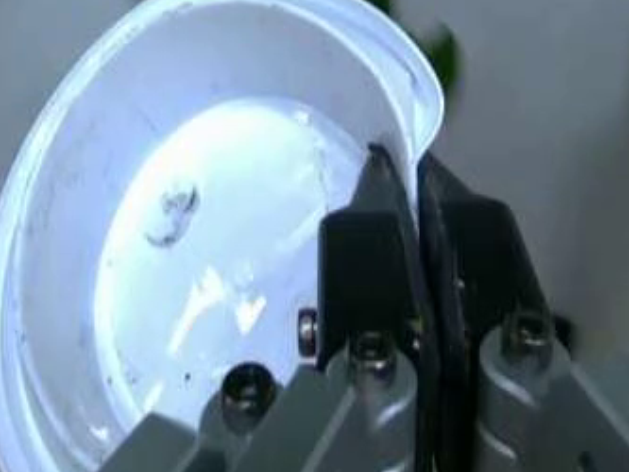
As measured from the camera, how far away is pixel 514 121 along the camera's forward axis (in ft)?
2.523

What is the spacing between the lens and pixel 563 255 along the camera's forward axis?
791mm

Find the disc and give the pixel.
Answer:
(201, 293)

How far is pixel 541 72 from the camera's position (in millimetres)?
733

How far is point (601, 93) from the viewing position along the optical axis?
0.704 m

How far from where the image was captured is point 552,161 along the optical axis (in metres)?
0.759

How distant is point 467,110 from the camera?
79.6 centimetres

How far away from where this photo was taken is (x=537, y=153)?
767 mm

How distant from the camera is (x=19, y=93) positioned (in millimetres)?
481

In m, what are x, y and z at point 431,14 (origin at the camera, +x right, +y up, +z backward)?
(0.152, 0.216, -0.782)
